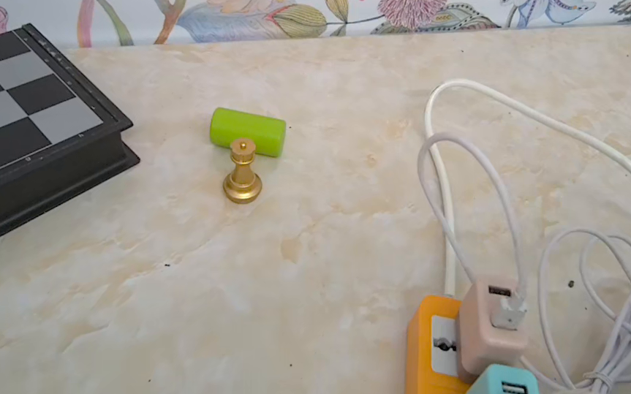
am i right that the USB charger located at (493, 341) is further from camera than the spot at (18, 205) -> no
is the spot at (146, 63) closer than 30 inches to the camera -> yes
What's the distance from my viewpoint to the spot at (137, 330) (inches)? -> approx. 12.3 inches
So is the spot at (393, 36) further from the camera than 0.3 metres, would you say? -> yes
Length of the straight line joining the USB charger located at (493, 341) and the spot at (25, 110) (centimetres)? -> approx. 34.7 centimetres
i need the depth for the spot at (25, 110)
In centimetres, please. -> approx. 37.0 centimetres
